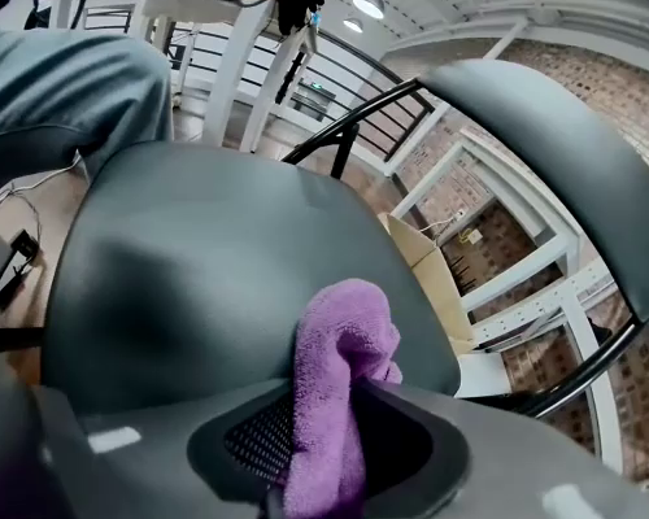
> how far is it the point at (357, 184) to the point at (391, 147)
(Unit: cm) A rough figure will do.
117 centimetres
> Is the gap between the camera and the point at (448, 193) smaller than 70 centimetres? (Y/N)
N
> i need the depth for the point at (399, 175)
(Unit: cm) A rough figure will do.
229 centimetres
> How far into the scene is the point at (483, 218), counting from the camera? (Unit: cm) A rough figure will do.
117 centimetres
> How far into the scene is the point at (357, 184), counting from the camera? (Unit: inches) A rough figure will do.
63 inches
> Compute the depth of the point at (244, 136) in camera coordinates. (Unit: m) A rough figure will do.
0.92 metres
